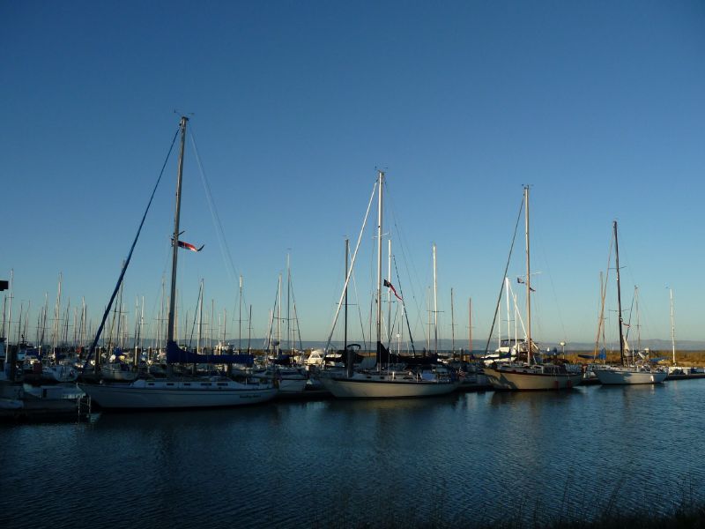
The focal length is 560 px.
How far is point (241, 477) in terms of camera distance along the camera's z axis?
830 inches

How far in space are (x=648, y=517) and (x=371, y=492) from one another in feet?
28.8

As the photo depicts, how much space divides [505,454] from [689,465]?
7506mm

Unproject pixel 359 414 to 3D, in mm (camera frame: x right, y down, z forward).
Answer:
(513, 10291, 38375)

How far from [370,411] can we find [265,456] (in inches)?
637

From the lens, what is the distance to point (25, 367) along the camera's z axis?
67.7 meters

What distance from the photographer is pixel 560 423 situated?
117ft

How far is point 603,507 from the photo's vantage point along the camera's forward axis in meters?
17.4

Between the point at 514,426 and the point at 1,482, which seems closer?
the point at 1,482

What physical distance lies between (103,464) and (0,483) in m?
3.93

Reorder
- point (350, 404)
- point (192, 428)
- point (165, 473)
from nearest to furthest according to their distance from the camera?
1. point (165, 473)
2. point (192, 428)
3. point (350, 404)

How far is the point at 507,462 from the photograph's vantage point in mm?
24234

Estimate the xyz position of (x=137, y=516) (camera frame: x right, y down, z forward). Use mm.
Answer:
(-6345, 7409, 16500)

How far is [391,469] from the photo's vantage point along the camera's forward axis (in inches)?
898

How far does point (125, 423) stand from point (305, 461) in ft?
46.8

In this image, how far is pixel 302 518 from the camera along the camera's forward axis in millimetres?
16531

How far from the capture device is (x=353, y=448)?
88.8 feet

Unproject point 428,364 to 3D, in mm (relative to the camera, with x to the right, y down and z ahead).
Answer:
(7912, 10382, 58156)

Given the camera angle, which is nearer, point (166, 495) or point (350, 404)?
point (166, 495)

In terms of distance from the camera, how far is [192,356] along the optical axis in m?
38.2

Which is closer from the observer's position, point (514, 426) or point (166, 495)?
point (166, 495)

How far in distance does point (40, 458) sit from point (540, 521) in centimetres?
1996

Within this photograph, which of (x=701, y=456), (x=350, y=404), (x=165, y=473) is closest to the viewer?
(x=165, y=473)
